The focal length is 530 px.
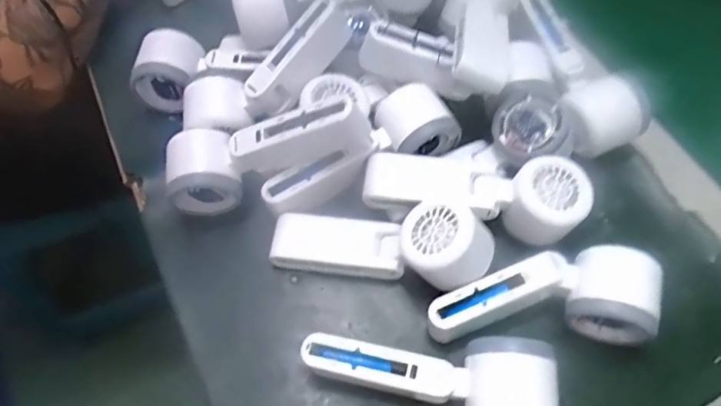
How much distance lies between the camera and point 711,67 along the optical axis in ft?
2.54

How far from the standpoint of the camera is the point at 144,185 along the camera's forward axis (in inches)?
17.14

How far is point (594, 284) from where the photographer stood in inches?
14.36

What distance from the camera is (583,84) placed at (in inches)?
17.02

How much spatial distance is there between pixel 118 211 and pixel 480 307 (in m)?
0.59

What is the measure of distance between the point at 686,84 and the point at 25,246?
38.86 inches

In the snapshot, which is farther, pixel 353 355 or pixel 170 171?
pixel 170 171

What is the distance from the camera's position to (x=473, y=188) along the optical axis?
396 millimetres

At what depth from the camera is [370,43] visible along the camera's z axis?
0.41 m

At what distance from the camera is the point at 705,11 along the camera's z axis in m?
0.76

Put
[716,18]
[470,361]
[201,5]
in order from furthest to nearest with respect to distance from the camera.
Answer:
[716,18]
[201,5]
[470,361]

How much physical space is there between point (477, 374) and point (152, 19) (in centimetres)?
41.7

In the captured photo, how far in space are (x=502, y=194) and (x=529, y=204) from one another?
1.20 inches

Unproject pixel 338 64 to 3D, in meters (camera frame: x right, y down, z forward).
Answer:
(-0.018, -0.116, 0.441)

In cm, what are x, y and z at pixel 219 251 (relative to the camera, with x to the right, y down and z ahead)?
(-11.1, 3.8, 41.5)

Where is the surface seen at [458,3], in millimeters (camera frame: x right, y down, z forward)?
(83, -168, 444)

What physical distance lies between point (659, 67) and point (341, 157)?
2.077ft

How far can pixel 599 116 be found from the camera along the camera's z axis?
0.42 meters

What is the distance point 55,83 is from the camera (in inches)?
18.99

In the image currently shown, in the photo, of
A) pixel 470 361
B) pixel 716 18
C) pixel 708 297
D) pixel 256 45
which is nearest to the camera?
pixel 470 361

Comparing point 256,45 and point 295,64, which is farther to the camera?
point 256,45

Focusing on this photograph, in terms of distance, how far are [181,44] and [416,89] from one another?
0.21 m
